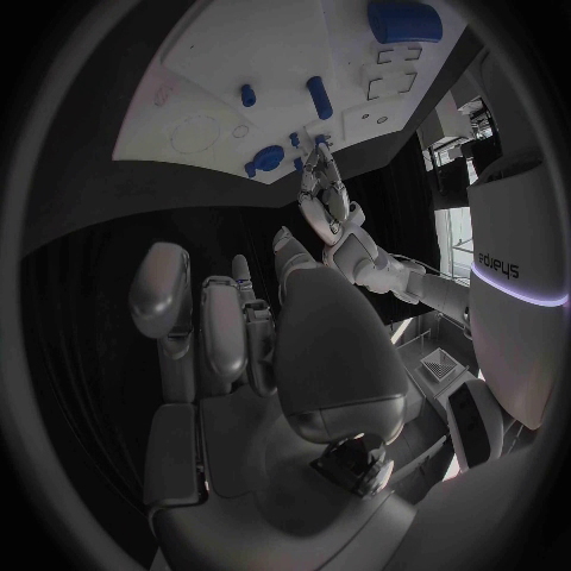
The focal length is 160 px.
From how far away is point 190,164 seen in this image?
0.633 feet

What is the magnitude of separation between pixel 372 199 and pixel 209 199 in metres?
1.385

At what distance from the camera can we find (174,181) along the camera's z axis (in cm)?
21.3

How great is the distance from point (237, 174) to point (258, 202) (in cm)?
31.9

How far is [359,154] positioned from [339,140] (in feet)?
0.577

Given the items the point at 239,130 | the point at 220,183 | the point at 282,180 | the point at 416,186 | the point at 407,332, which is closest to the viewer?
the point at 239,130

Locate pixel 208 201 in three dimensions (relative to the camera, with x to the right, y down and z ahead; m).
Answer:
(-0.193, -0.175, 0.371)

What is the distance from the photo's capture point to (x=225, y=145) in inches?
7.53

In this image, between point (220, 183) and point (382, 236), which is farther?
point (382, 236)

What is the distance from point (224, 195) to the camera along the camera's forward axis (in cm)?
38.2

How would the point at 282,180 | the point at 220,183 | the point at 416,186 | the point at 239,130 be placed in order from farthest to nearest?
the point at 416,186
the point at 282,180
the point at 220,183
the point at 239,130

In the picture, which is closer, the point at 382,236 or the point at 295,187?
the point at 295,187

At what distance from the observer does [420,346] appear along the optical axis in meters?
2.103

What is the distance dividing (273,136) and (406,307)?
5.201 feet

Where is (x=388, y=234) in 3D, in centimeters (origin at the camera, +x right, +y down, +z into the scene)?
(99.7, -37.7, 127.7)

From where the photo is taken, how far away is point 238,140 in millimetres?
194

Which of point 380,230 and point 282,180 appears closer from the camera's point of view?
point 282,180

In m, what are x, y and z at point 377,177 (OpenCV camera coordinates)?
(0.854, -0.769, 1.156)

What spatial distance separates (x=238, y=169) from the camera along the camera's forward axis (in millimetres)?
275

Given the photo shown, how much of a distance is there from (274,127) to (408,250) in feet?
5.454

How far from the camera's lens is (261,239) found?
1.007 meters

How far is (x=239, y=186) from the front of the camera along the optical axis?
370 mm

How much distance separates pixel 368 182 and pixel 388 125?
46.91 inches
